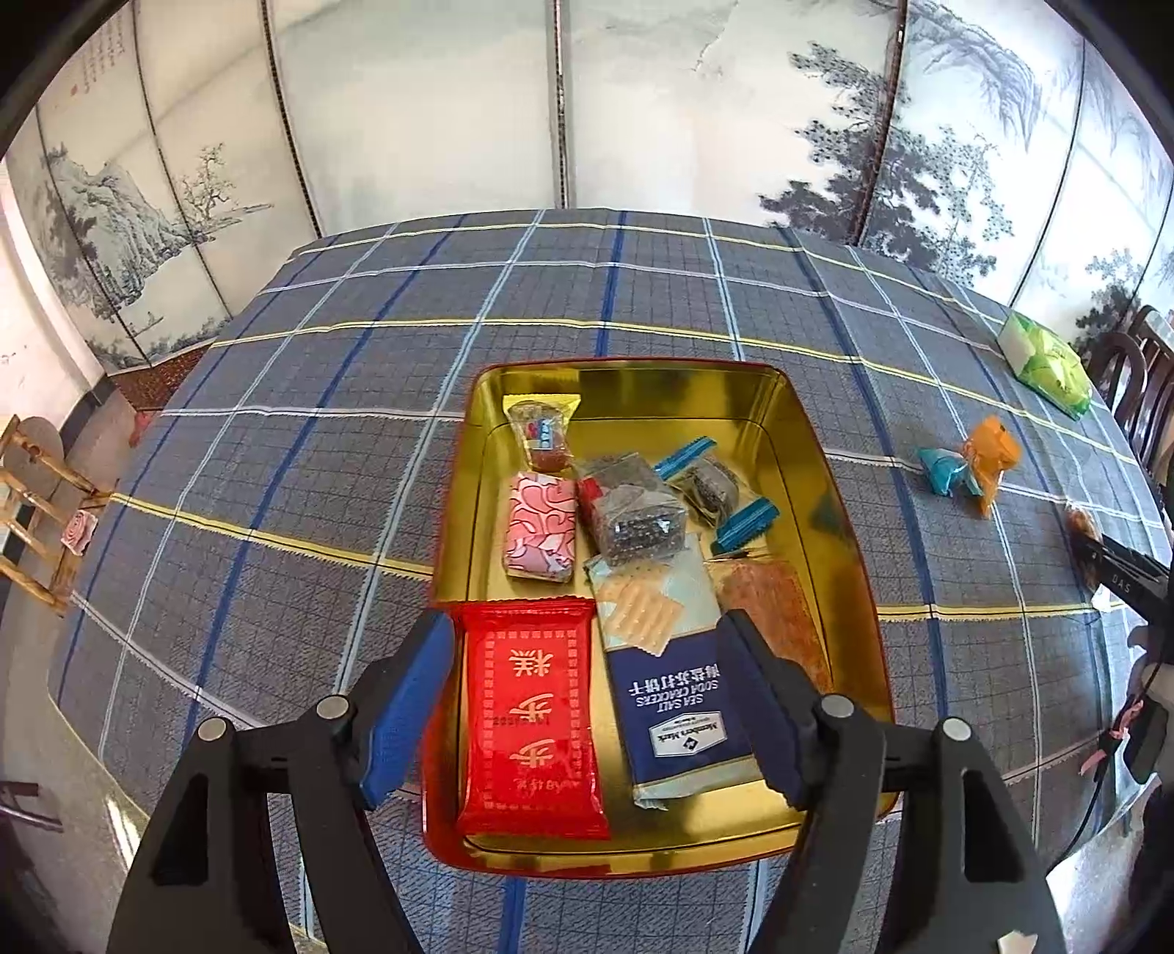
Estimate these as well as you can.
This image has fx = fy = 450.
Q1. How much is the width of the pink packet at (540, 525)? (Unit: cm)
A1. 3.1

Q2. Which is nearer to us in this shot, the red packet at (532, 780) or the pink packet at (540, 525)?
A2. red packet

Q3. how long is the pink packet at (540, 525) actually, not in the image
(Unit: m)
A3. 0.051

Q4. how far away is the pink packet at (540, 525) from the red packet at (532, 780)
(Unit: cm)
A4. 11.2

